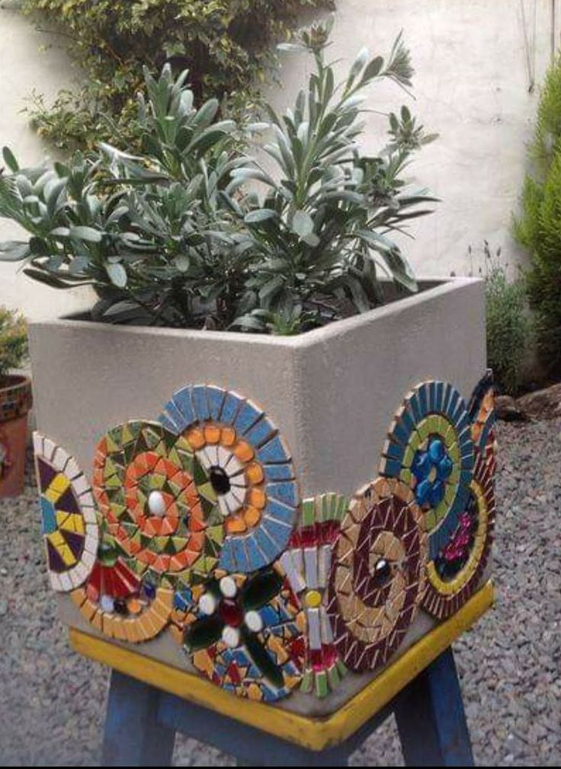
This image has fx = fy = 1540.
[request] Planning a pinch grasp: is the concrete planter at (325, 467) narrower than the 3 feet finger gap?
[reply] Yes.
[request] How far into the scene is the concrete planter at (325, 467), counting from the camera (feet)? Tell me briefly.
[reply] Around 5.7 feet.
